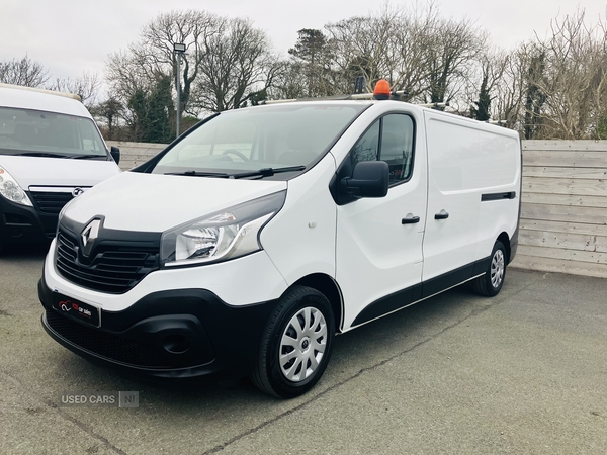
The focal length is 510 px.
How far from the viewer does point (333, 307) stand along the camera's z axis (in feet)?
11.1

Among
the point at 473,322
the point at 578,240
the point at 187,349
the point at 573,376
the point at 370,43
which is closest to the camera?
the point at 187,349

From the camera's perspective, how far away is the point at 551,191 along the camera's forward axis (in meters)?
7.39

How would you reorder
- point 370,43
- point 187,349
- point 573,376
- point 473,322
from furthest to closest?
1. point 370,43
2. point 473,322
3. point 573,376
4. point 187,349

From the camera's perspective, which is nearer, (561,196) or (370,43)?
(561,196)

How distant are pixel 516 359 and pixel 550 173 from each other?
14.0ft

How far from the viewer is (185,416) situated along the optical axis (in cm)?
283

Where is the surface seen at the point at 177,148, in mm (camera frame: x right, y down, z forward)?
(-1018, -642, 4113)

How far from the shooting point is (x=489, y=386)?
3447mm

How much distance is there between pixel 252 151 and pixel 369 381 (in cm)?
180

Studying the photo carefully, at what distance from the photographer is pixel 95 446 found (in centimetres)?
250

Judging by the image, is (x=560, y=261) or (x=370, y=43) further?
(x=370, y=43)

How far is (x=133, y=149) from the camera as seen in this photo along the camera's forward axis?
35.8 feet

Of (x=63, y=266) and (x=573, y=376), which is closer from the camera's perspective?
(x=63, y=266)

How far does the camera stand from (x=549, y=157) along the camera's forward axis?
7367 mm

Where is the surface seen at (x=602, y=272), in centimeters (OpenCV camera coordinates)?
(421, 63, 716)

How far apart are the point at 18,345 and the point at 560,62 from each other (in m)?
16.5

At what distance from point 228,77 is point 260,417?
110ft

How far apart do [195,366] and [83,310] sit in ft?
2.29

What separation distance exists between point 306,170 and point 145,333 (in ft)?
4.40

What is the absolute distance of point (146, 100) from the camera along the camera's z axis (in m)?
27.3

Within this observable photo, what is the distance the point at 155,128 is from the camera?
88.8ft

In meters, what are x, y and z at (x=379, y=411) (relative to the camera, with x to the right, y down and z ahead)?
(0.45, 1.09, 3.01)
